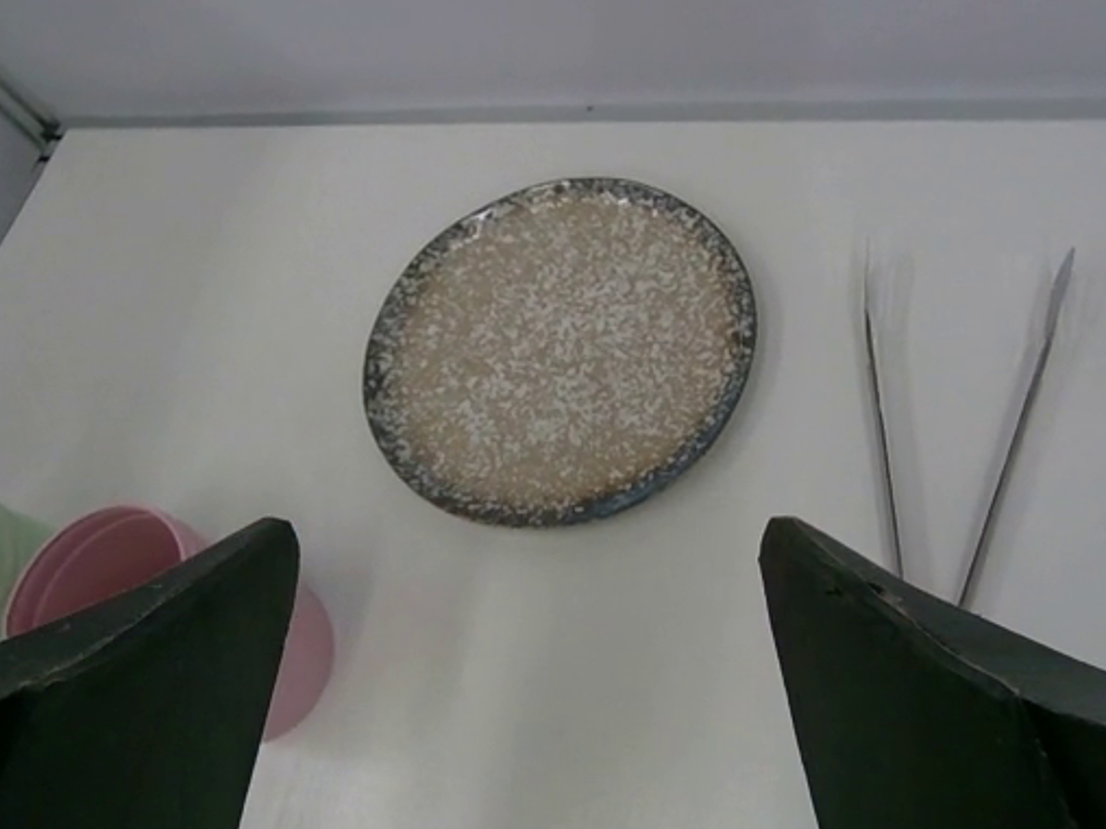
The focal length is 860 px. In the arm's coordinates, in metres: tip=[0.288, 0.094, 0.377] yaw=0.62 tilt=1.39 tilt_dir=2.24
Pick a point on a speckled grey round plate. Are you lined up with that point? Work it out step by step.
Speckled grey round plate: pixel (560, 349)
Where the gripper would land if lowered straight down: (707, 777)
Gap right in the image ≈ -0.076 m
Gap up in the image ≈ 0.276 m
Image right, in the arm's axes = (cos(yaw), sin(yaw)) = (cos(0.62), sin(0.62)) = (0.814, 0.581)
Image up, in the arm's axes = (-sin(yaw), cos(yaw)) = (-0.581, 0.814)
Move = gap right · image right + gap up · image up = -0.076 · (0.814, 0.581) + 0.276 · (-0.581, 0.814) = (-0.222, 0.181) m
New position = tip + move = (0.288, 0.094) + (-0.222, 0.181) = (0.066, 0.275) m
Length of the move = √((-0.222)² + 0.181²) = 0.286 m
Lined up (within 0.02 m)? 0.286 ≥ 0.02, so no
